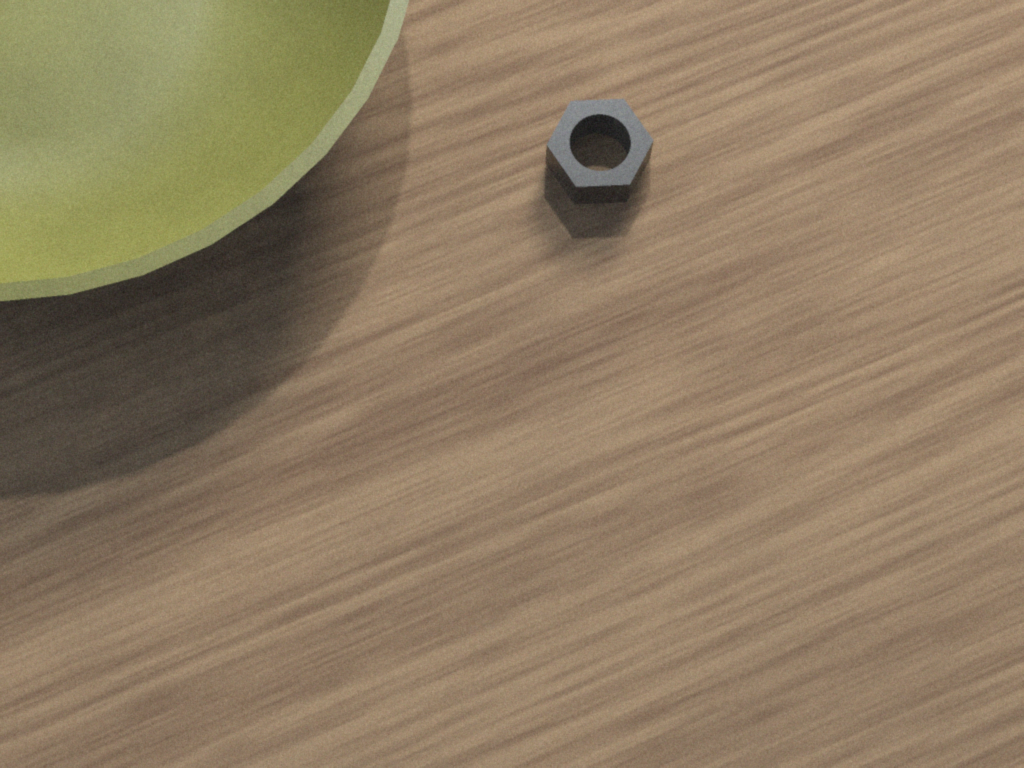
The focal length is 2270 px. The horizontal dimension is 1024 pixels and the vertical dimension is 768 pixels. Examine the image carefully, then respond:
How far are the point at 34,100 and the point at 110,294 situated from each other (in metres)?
0.038

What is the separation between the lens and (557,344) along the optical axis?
390mm

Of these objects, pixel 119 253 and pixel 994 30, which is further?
pixel 994 30

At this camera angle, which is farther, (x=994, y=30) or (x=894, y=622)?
(x=994, y=30)

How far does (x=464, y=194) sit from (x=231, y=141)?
0.042 meters

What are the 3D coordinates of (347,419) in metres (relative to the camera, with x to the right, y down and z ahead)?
(-0.028, 0.006, 0.385)

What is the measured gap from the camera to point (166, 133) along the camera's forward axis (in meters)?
0.396

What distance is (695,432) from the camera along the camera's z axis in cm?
38.6

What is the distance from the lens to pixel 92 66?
0.399 meters

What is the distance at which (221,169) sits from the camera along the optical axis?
1.262 feet

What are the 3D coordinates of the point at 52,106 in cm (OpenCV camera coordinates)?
(-8.0, -4.9, 39.7)

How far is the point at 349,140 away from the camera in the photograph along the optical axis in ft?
1.314

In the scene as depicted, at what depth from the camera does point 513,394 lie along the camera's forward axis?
0.387 meters

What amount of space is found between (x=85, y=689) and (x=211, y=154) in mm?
93

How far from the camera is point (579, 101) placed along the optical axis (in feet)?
1.292

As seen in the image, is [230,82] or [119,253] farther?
[230,82]

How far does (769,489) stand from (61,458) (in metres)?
0.119
